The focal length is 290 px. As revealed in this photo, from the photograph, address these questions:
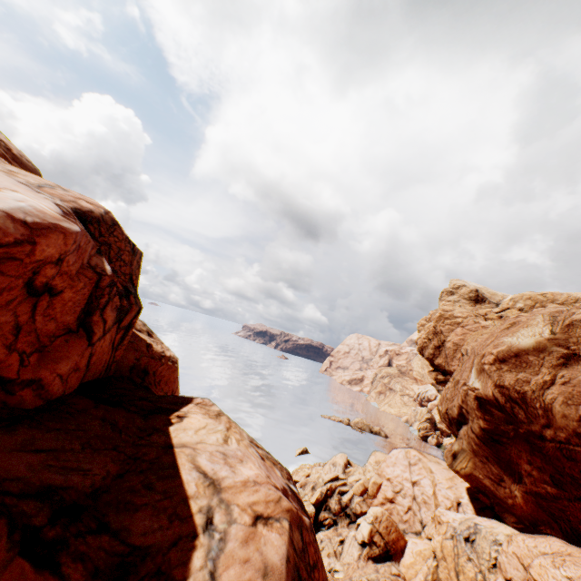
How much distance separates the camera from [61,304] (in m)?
9.64

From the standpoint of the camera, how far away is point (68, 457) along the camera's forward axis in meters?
7.34

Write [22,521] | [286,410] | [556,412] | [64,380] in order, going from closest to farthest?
[22,521], [64,380], [556,412], [286,410]

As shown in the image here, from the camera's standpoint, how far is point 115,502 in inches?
282

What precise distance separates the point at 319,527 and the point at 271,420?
33.1 meters

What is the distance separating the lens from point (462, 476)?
23844 millimetres

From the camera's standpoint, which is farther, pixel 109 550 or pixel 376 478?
pixel 376 478

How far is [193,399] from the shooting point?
13375 mm

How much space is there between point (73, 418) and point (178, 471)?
369 centimetres

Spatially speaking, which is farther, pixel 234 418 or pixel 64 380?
pixel 234 418

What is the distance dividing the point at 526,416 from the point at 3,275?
25.7m

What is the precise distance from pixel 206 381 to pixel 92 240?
74.3m

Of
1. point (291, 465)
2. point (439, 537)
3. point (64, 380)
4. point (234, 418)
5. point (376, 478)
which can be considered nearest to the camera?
point (64, 380)

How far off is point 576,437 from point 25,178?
100ft

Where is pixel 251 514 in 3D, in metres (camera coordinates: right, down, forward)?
(-1.09, 6.29, 8.17)

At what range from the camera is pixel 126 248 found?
15.3 m

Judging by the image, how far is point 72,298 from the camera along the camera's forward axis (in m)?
10.1

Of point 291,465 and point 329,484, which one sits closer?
point 329,484

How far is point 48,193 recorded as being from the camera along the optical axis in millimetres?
12539

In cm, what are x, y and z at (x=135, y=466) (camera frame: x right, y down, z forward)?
(-443, 503, 832)

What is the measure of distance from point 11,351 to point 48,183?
10.2 m

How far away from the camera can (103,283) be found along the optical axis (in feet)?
38.8

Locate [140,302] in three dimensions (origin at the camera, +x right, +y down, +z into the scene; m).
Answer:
(-7.94, 0.65, 15.35)
